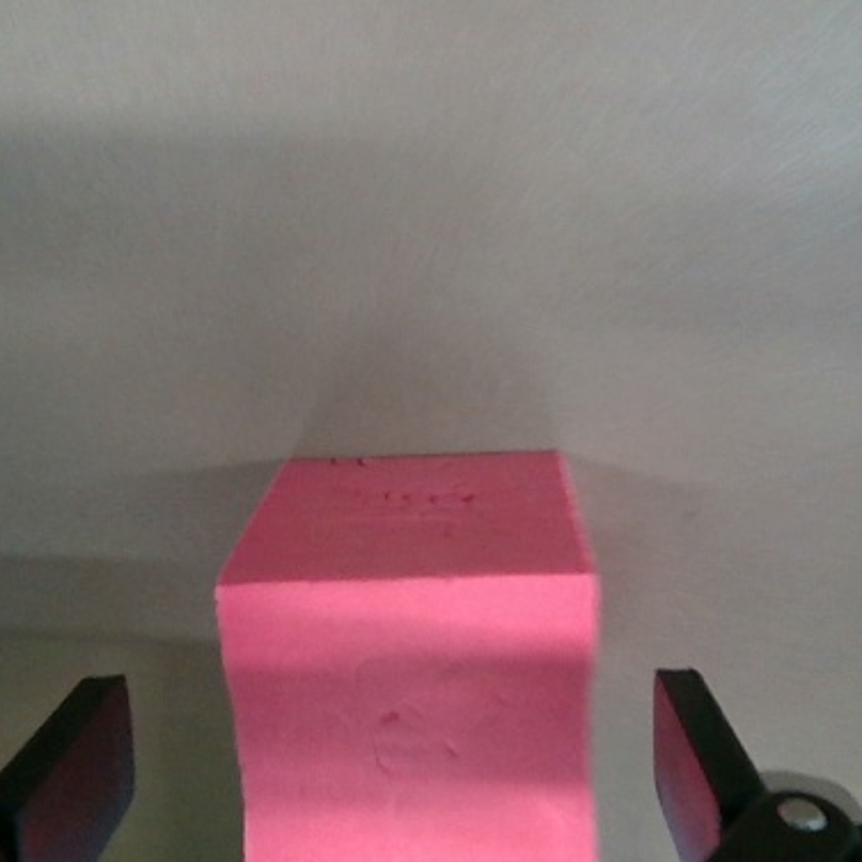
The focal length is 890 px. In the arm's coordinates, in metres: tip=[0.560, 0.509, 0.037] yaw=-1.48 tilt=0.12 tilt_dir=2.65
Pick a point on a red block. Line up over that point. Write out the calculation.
Red block: pixel (409, 672)
Spot straight below the gripper: (394, 688)
Offset right in the picture ≈ 0.006 m
Offset up in the picture ≈ 0.018 m
Picture right, in the arm's axes = (cos(yaw), sin(yaw)) = (cos(-1.48), sin(-1.48)) = (0.091, -0.996)
Picture up, in the arm's axes = (-sin(yaw), cos(yaw)) = (0.996, 0.091)
Move = offset right * picture right + offset up * picture up = 0.006 * (0.091, -0.996) + 0.018 * (0.996, 0.091) = (0.018, -0.004) m
Target = tip + move = (0.560, 0.509) + (0.018, -0.004) = (0.578, 0.505) m
Distance to move = sqrt(0.018^2 + (-0.004)^2) = 0.018 m
Lined up before the move (within 0.02 m)? 0.018 < 0.02, so yes
